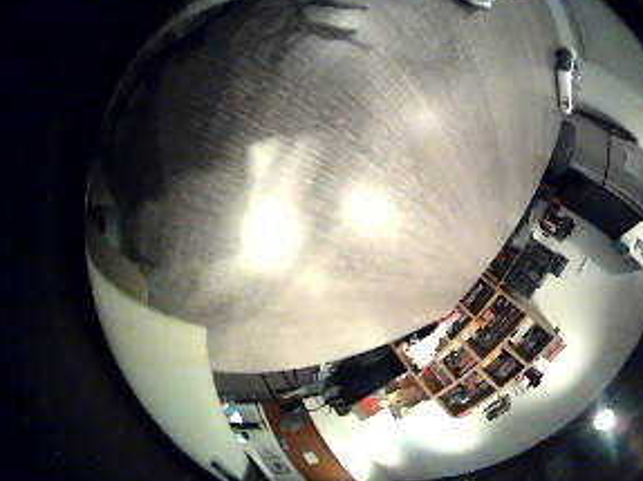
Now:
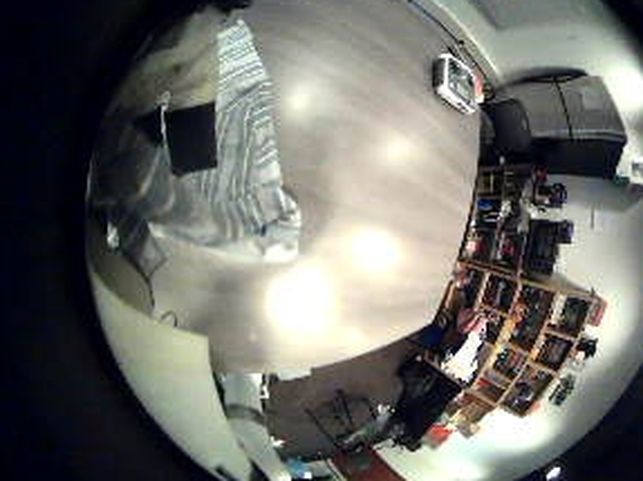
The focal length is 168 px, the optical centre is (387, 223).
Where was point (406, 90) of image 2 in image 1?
[545, 51]
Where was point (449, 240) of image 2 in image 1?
[508, 230]
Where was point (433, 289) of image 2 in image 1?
[471, 280]
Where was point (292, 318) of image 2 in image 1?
[305, 303]
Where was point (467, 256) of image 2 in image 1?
hidden
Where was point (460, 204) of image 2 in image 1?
[529, 196]
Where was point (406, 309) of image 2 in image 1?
[445, 298]
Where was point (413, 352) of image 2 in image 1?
hidden
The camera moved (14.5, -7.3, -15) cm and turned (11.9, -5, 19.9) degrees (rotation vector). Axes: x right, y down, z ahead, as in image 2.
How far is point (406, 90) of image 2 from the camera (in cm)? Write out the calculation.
Match in image 1: (545, 51)
Lens distortion: too large to triangulate
Estimated depth ~ 32.9 cm
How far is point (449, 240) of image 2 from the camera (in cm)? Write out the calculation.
Match in image 1: (508, 230)
Lens distortion: too large to triangulate
Estimated depth ~ 48.2 cm
